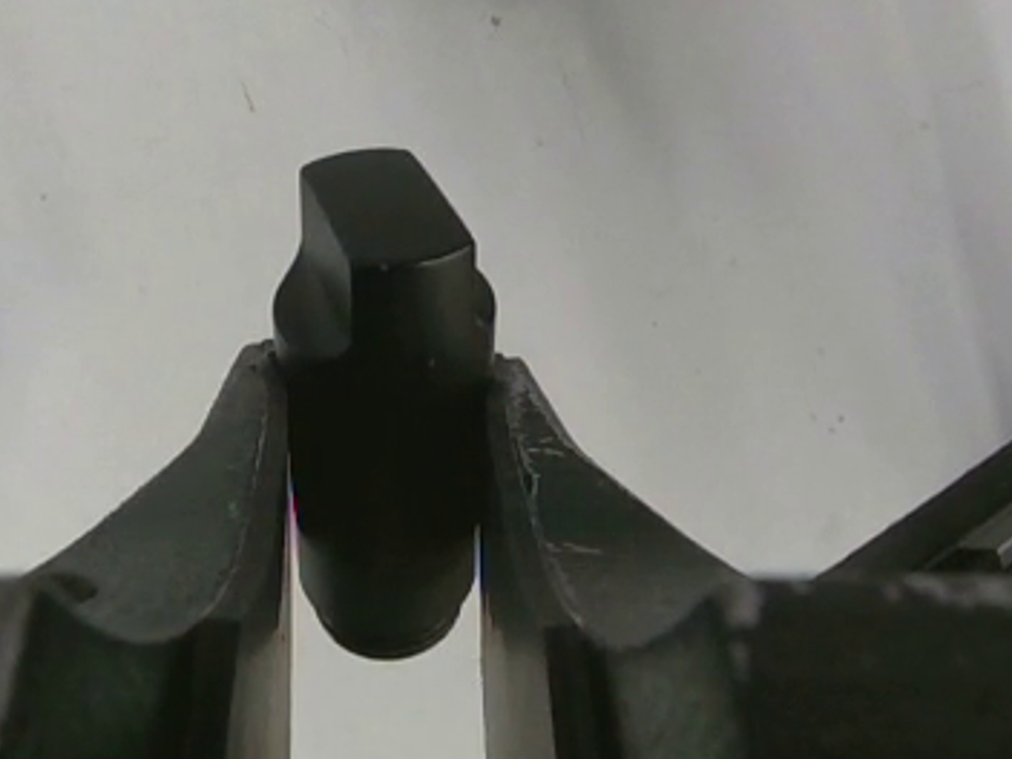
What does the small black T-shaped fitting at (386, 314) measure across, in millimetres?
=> 22 mm
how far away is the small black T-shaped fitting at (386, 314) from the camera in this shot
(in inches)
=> 4.6 in
